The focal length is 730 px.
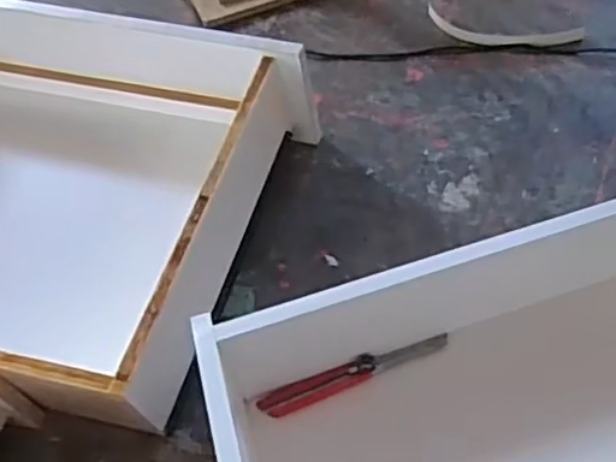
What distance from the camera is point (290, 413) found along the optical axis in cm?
86.1

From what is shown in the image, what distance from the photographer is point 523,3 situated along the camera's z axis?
1.222 m

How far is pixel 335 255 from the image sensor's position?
0.999 meters

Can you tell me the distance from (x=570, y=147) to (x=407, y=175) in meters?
0.246

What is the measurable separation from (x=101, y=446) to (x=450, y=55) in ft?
2.566

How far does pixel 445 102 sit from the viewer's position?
1.124 m

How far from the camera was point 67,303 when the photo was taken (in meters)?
1.240

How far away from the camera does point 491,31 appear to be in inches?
46.97

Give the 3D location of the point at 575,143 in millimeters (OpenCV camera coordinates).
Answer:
(400, -130, 1044)

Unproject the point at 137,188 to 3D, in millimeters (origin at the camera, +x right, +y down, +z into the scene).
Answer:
(-268, -69, 1235)

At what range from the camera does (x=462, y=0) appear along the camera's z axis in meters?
1.245

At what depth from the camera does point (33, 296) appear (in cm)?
122.9

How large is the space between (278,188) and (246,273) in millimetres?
140

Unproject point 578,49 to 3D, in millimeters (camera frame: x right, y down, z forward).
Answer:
(446, -298, 1152)

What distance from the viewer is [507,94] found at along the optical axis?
111.0cm
